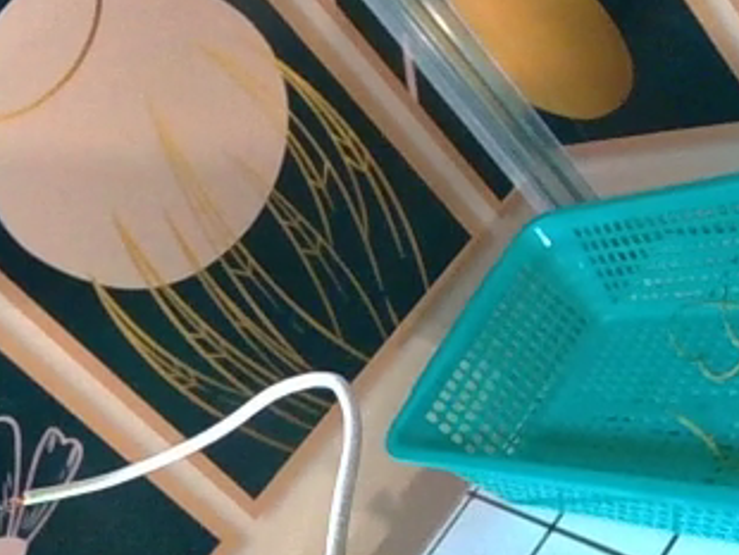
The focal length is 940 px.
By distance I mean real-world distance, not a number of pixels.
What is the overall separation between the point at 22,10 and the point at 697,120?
515 millimetres

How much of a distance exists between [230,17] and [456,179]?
9.92 inches

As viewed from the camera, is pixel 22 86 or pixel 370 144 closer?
pixel 22 86

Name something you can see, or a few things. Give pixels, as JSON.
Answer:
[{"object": "white wire", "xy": [349, 441]}]

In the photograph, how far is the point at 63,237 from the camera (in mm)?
703

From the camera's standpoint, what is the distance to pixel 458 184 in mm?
868

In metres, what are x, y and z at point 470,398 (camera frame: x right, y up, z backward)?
(0.080, -0.097, -0.764)

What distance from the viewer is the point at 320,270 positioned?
80.8 centimetres

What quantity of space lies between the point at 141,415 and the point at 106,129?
226 mm

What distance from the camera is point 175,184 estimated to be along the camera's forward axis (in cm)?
74.4

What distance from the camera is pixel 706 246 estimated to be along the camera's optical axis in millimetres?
720

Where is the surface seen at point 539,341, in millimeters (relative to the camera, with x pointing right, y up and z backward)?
(142, -54, -802)

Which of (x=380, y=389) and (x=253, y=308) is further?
(x=380, y=389)

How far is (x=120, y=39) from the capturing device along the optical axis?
71.8 cm

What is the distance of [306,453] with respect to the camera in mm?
808

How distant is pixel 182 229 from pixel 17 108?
0.156m

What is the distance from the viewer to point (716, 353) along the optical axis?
0.709 m

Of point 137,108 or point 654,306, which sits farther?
point 654,306
